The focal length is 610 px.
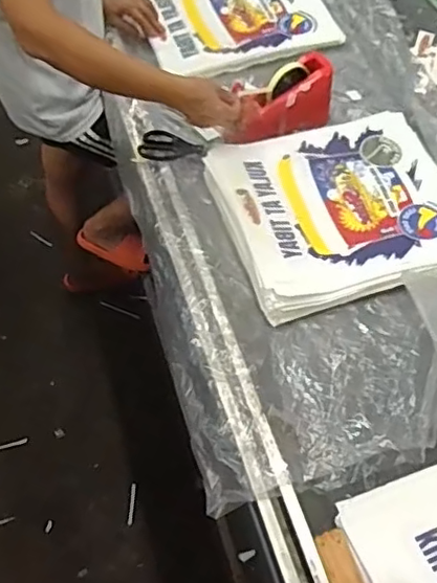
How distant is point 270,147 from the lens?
1107mm

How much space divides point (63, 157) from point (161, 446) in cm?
80.5

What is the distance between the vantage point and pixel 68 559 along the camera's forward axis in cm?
148.6

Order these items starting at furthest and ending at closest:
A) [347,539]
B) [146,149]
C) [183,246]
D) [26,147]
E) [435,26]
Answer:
1. [26,147]
2. [435,26]
3. [146,149]
4. [183,246]
5. [347,539]

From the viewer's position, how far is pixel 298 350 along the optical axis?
0.903 meters

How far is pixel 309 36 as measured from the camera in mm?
1325

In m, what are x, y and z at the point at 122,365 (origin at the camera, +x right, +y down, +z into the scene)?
(-0.286, 0.227, 1.793)

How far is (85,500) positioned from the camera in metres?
1.581

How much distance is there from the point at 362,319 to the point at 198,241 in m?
0.290

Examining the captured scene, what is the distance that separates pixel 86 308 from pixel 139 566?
0.808 meters

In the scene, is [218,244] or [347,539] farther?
[218,244]

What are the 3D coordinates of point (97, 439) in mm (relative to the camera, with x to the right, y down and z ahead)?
(-340, 422, 1682)

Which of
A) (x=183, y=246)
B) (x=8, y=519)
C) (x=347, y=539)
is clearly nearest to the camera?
(x=347, y=539)

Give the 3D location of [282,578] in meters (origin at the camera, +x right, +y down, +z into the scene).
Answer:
(0.077, 0.348, 0.702)

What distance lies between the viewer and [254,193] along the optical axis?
1020 mm

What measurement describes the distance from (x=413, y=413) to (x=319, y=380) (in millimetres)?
137

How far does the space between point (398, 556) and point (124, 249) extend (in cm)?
120.1

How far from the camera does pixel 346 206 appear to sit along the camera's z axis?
103.5 centimetres

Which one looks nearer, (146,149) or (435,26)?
(146,149)

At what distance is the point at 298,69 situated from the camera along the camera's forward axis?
1.114 meters

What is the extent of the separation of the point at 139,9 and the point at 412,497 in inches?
43.21

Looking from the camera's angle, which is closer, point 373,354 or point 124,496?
point 373,354

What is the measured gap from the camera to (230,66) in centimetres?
129.0
